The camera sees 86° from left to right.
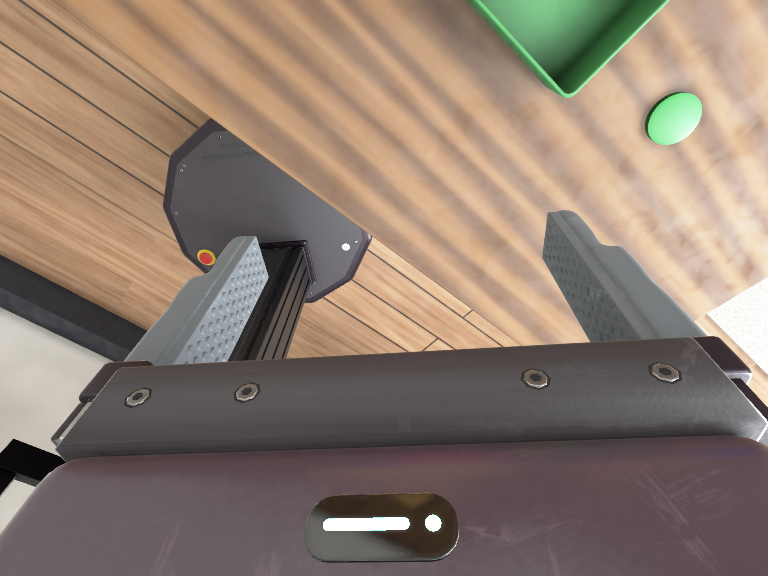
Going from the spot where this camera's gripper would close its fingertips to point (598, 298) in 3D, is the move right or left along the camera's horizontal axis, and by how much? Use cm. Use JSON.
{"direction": "right", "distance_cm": 5.2}

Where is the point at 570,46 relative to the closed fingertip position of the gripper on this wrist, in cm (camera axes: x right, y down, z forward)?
(14.8, -18.3, 17.8)

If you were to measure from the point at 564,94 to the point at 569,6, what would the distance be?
0.073 m

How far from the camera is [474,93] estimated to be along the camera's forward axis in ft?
1.206

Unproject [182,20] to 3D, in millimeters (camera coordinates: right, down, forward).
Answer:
(-169, -224, 345)

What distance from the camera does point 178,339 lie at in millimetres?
111

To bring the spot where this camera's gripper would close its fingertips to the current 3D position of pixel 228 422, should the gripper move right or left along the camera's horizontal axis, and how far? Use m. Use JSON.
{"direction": "left", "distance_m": 0.032}

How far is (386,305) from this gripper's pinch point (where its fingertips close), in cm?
132.5

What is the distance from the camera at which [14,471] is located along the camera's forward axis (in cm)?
100.6

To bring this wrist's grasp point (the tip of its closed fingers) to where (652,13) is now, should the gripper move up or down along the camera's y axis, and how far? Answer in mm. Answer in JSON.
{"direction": "up", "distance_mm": 176}

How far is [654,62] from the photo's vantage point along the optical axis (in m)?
0.349

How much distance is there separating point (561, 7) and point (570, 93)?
7.2 centimetres

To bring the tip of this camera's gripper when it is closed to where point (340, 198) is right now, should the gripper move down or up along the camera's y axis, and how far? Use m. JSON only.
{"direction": "up", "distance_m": 0.077}

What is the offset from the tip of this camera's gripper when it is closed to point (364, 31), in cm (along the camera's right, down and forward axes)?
(-2.2, -19.8, 18.1)

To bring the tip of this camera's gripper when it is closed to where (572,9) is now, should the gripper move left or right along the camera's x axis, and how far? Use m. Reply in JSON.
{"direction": "right", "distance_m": 0.143}

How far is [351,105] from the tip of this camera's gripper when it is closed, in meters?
0.265

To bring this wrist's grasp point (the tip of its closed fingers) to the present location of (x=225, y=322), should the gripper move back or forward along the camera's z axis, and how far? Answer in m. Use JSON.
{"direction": "back", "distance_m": 0.032}

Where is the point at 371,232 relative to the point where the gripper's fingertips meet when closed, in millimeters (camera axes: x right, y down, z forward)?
(-20, -44, 288)

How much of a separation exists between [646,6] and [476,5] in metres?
0.124

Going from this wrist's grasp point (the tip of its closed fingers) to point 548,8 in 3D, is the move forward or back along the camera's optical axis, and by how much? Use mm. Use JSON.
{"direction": "forward", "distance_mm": 164}
